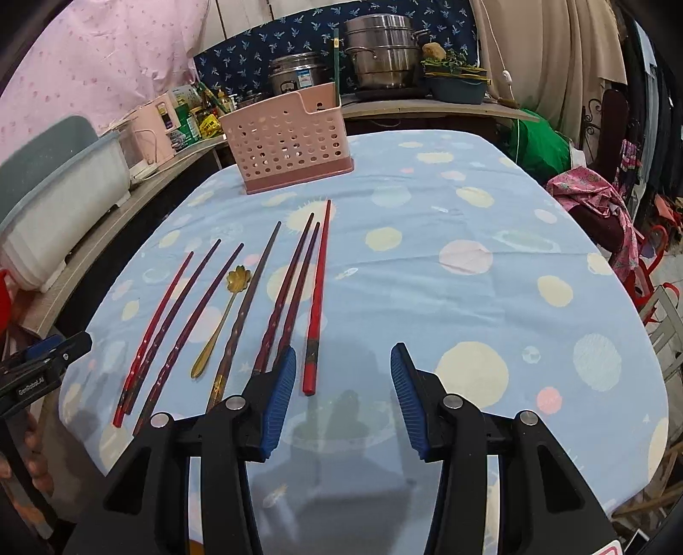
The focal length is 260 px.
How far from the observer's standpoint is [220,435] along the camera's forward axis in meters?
0.061

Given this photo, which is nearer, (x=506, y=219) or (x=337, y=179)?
(x=506, y=219)

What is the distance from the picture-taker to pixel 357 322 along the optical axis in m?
0.189

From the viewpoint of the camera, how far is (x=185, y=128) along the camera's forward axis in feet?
2.449

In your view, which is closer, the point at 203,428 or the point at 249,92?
the point at 203,428

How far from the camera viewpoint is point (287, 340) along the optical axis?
0.615ft

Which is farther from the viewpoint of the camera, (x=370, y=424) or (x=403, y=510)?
(x=370, y=424)

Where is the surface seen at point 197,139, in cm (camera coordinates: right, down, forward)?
(-58.4, -58.9, 81.8)

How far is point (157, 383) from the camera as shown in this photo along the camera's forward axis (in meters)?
0.178

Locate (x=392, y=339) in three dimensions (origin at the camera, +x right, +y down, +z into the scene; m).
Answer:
(0.033, 0.035, 0.174)

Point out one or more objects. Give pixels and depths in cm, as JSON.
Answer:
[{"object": "table", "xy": [469, 264], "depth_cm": 20.3}]

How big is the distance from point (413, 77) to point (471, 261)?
3.096 ft

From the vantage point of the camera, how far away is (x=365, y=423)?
0.453ft

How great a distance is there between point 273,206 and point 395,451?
32.4cm

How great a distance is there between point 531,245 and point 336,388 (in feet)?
0.709

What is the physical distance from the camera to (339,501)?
107mm

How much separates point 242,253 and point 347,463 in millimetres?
239

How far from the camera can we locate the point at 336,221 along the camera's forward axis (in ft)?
0.937
